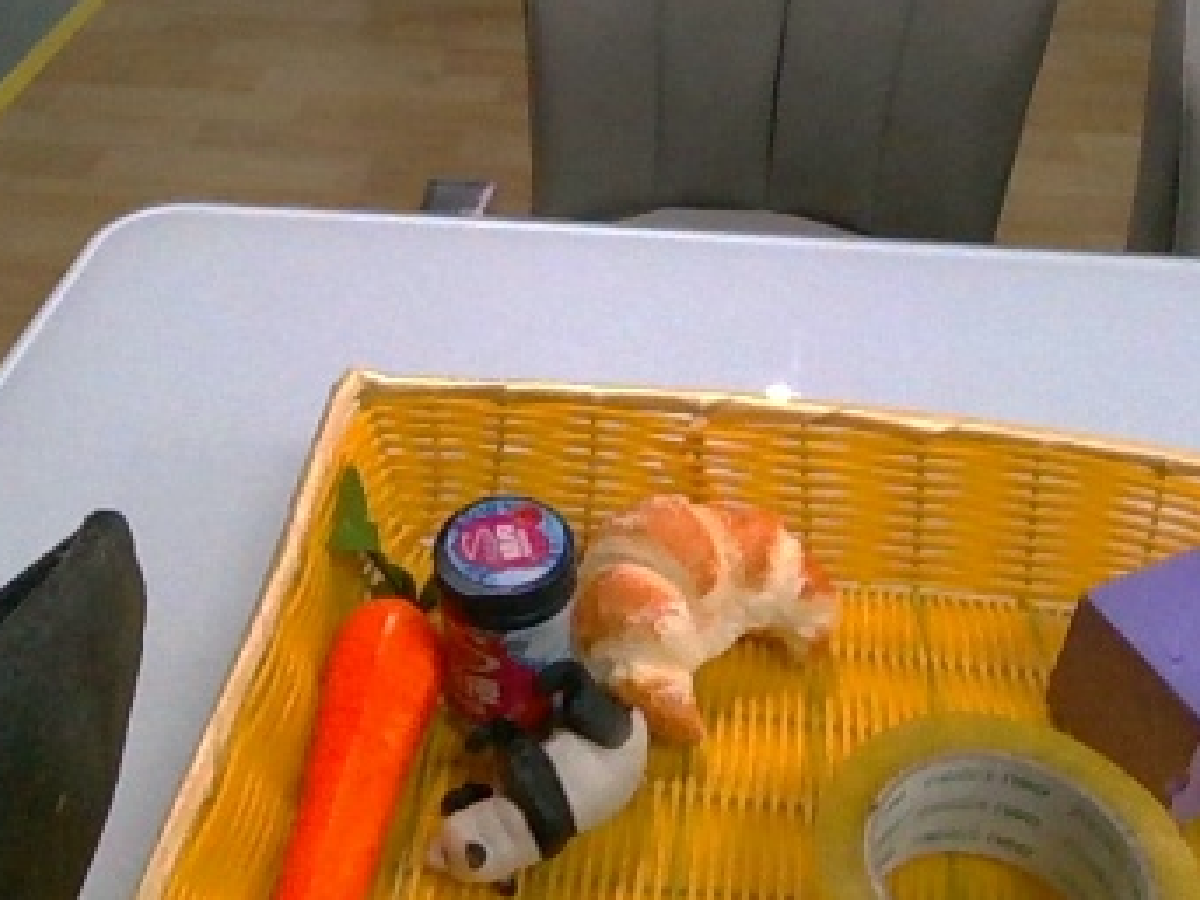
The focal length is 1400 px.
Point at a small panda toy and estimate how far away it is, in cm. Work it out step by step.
Position in the image: (568, 782)
Endpoints: (438, 869), (621, 705)
Apparent size = √((621 − 438)² + (869 − 705)²) = 246 px
Real size ≈ 7.7 cm
Depth = focal length × real size / apparent size = 1400 × 7.7 / 246 = 43.8 cm
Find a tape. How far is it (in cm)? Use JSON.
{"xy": [1009, 793], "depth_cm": 43.9}
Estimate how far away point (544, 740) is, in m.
0.468
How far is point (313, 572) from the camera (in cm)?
48.9
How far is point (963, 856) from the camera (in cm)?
45.9
